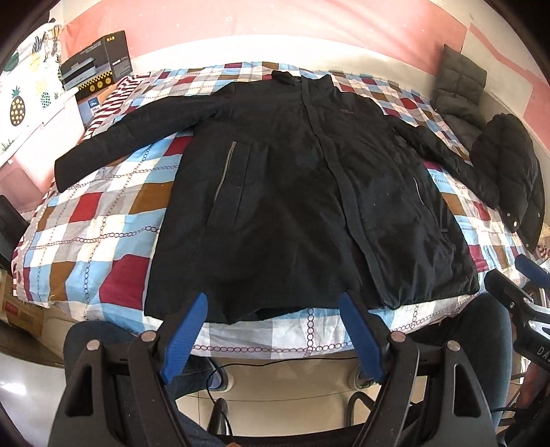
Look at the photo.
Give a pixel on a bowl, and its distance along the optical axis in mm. I can't see the bowl here.
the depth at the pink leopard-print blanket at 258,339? I can't answer that: there isn't a pink leopard-print blanket in the photo.
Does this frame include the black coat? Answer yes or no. Yes
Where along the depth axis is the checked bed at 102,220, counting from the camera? About 256 mm
